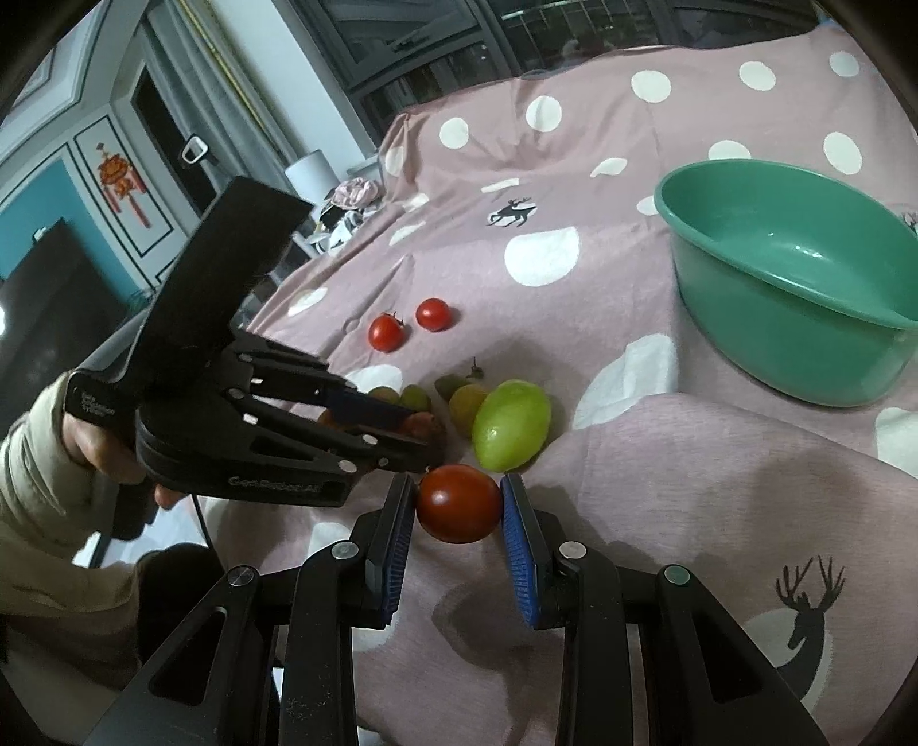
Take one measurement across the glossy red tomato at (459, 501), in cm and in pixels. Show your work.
Real span: about 2.7 cm
Edge pixels: (459, 463), (459, 544)
Span in the image = 544 - 463 = 81 px
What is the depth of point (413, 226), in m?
0.537
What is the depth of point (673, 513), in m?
0.095
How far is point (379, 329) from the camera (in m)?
0.295
